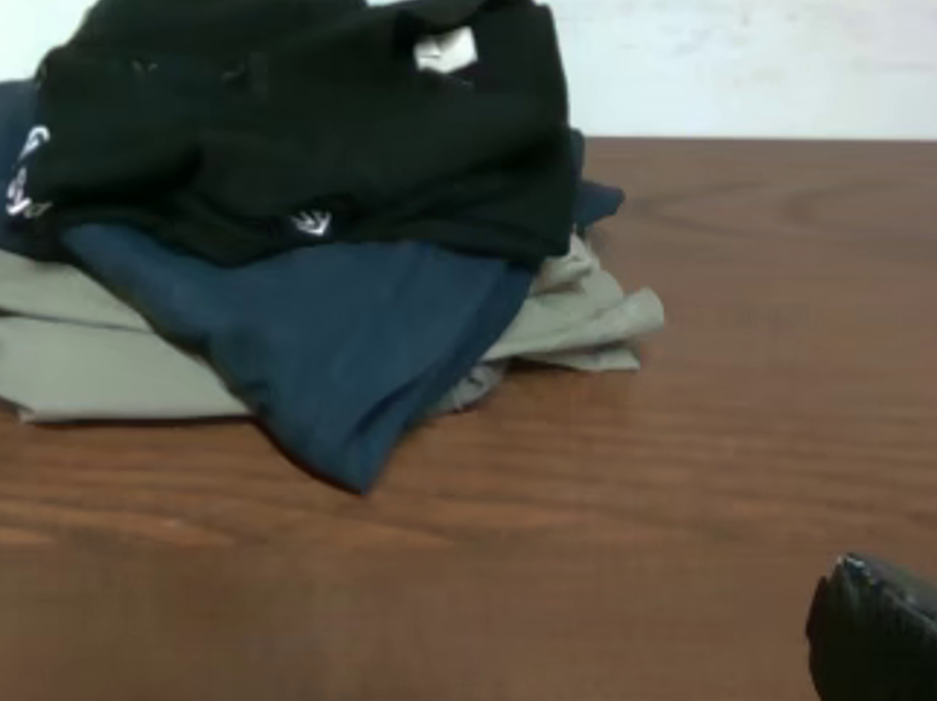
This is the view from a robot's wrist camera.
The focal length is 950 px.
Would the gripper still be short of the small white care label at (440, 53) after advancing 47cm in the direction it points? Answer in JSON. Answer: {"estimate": false}
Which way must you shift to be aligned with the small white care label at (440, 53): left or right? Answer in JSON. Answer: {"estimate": "right"}
